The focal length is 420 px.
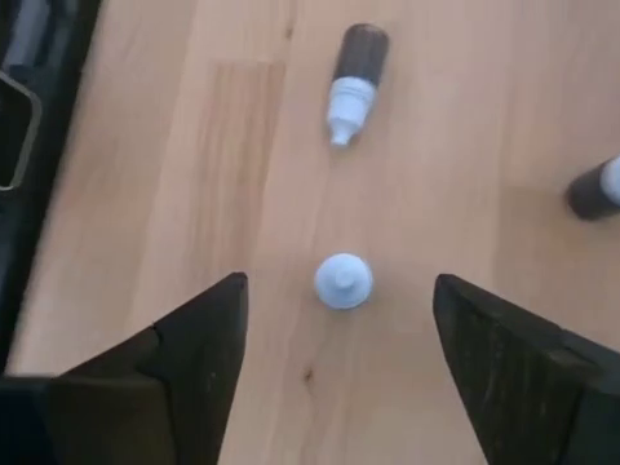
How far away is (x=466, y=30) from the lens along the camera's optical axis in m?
0.181

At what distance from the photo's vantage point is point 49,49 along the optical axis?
19.0 cm

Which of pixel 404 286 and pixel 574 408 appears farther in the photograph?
pixel 404 286

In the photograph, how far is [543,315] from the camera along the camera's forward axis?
159mm

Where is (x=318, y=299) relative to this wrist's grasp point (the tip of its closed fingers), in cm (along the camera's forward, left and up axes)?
(5.6, 0.4, -0.7)

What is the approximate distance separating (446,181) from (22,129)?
0.570 ft

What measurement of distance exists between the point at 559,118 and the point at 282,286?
0.131 meters

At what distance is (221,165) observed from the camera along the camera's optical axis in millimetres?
179

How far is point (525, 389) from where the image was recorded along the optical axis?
73 mm

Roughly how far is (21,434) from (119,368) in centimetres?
2.5

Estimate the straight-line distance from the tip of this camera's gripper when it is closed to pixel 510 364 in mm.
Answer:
44

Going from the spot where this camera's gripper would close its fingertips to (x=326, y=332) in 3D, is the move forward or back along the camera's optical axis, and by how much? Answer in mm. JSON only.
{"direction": "forward", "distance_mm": 54}

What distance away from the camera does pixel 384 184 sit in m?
0.172

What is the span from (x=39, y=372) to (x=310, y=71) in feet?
0.558

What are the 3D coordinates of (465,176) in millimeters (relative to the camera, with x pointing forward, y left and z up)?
(170, -62, 23)

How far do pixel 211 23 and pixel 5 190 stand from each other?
0.371 feet

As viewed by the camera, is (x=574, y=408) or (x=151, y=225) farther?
(x=151, y=225)

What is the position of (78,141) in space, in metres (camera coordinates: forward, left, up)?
(0.186, 0.104, 0.041)

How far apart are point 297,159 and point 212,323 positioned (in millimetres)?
111

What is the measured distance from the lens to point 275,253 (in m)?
0.170

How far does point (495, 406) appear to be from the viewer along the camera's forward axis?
3.19 inches

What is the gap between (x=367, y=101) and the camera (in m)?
0.166

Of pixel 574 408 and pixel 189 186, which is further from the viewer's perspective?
pixel 189 186

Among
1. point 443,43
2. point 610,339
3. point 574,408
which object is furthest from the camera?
point 443,43

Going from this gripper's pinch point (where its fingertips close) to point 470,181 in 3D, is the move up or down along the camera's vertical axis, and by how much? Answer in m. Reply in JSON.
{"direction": "up", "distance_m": 0.039}

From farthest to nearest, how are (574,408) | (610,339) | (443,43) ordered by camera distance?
(443,43) → (610,339) → (574,408)

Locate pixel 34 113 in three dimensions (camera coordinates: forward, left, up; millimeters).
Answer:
(173, 116, 50)
